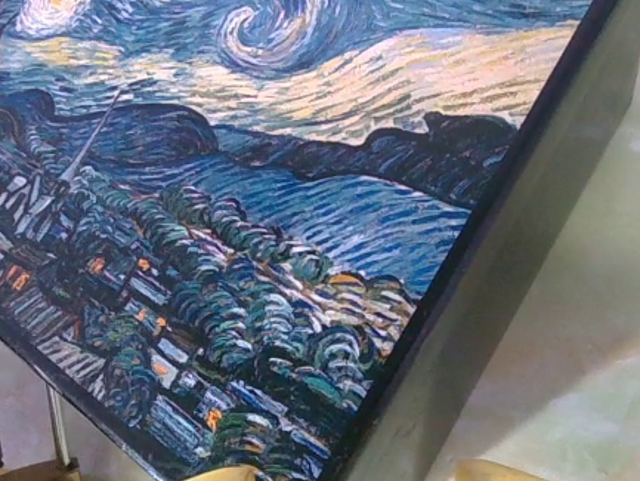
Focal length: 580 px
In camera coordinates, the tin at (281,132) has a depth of 133 mm.
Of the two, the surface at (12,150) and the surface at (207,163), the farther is the surface at (12,150).
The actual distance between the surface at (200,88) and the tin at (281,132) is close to 30 mm.
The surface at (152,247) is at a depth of 133 mm.
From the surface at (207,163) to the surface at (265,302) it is 40 mm.
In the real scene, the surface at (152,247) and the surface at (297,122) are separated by 44 mm, point to point.
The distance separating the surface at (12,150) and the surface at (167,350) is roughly 86 mm.
